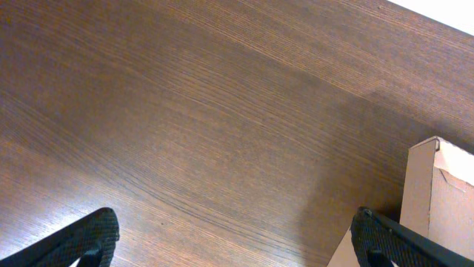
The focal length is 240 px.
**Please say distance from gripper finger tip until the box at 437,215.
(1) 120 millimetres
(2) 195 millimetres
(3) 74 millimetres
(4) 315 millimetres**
4

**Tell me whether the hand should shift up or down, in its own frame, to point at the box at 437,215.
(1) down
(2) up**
1

